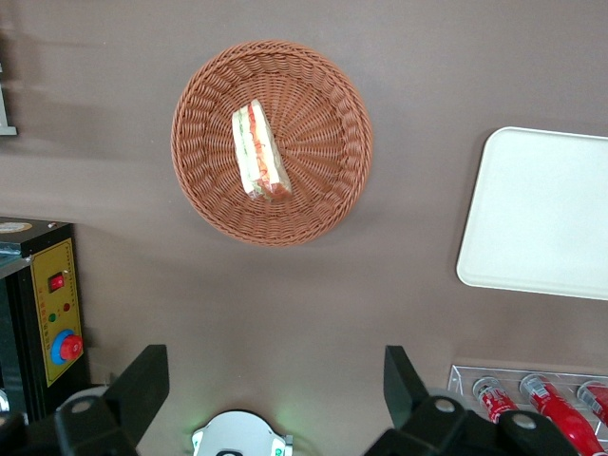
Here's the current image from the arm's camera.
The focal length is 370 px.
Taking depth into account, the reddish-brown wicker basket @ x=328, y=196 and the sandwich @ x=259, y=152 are 145 millimeters apart.
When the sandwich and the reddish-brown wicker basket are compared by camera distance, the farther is the reddish-brown wicker basket.
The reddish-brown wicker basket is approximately 294 millimeters in width.
